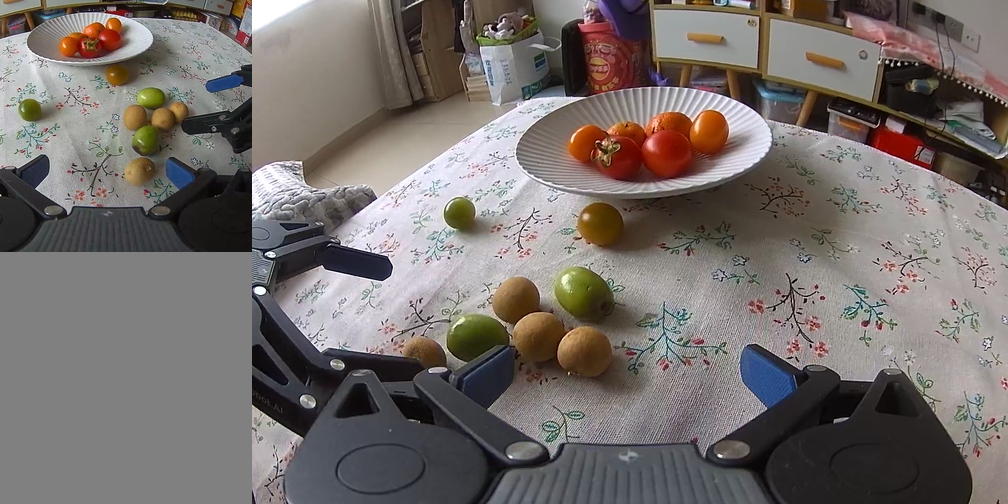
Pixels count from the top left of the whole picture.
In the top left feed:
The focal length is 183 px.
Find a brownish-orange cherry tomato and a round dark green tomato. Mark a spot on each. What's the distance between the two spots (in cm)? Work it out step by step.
Brownish-orange cherry tomato: at (117, 74), depth: about 22.5 cm
Round dark green tomato: at (29, 109), depth: about 18.0 cm
Offset in the image plane: about 10.5 cm
Depth offset = 22.5 - 18.0 = 4.5 cm
Straight-line distance = sqrt(offset in the image plane^2 + depth offset^2) = sqrt(10.5^2 + 4.5^2) = 11.4 cm
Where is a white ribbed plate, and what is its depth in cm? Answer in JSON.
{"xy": [138, 40], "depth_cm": 26.8}
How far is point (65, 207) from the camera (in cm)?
13.2
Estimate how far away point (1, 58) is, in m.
0.279
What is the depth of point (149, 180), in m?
0.153
